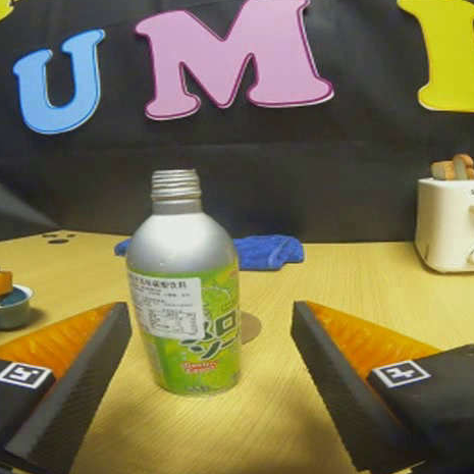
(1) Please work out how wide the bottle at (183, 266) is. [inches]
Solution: Roughly 2.4 in.
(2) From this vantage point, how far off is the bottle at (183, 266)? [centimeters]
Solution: Around 15.3 cm.
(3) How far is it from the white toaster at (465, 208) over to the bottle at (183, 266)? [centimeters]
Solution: Around 36.7 cm, point to point.
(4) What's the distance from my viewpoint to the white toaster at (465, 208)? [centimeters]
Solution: 28.5 cm from the camera.
